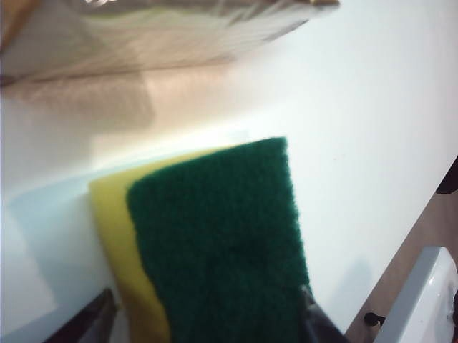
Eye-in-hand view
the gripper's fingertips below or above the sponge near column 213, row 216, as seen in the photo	Below.
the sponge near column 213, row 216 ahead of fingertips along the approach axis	0.012 metres.
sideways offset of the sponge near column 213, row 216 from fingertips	0.003 metres to the right.
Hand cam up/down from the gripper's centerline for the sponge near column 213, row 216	Up.
